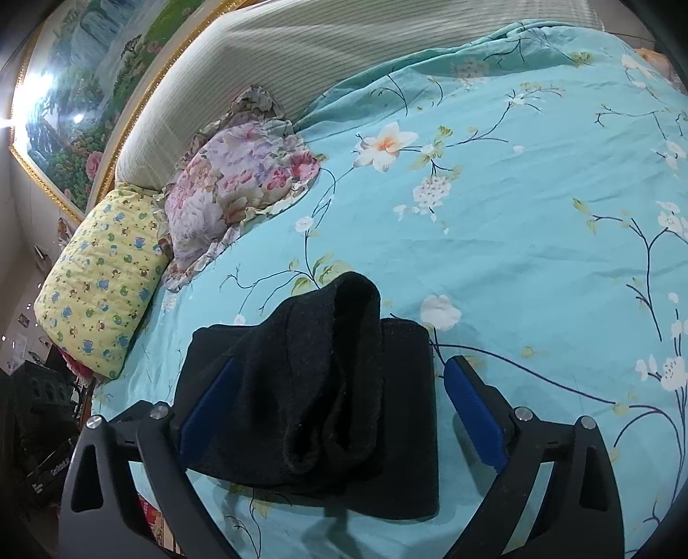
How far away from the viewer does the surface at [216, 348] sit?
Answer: 21.5 cm
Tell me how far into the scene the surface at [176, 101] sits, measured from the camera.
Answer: 39.1 cm
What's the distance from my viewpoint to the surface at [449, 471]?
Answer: 11.2 cm
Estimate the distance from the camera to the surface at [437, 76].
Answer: 32.4 cm
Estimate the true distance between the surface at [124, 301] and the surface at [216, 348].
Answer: 49.4 cm
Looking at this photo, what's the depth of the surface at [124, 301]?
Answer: 48.2 cm
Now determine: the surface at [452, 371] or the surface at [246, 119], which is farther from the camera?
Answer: The surface at [246, 119]
